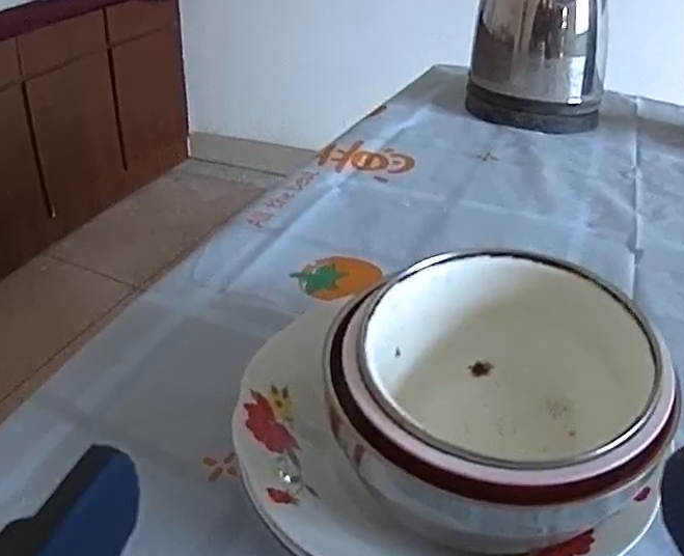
point x=151, y=254 depth estimate	2.038 m
point x=648, y=204 range from camera	0.500 m
point x=73, y=510 observed depth	0.088 m
